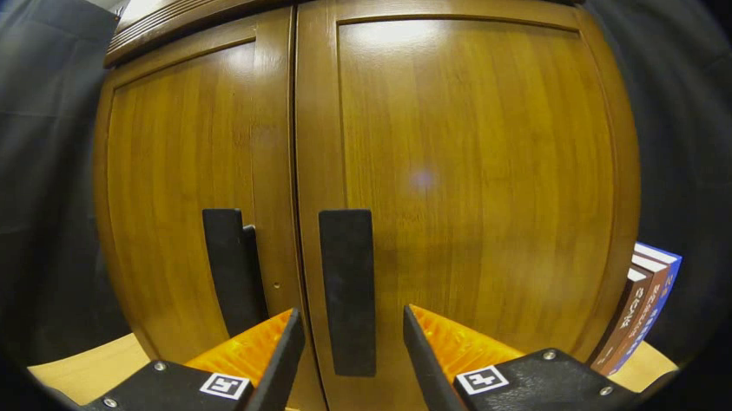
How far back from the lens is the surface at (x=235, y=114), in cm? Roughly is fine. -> 19 cm
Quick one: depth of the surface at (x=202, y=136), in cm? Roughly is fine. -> 20 cm
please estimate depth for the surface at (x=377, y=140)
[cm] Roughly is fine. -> 18 cm
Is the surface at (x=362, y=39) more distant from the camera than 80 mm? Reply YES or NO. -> YES
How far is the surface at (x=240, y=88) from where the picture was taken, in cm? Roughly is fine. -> 19 cm
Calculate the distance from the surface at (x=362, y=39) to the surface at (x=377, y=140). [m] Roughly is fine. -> 0.09 m
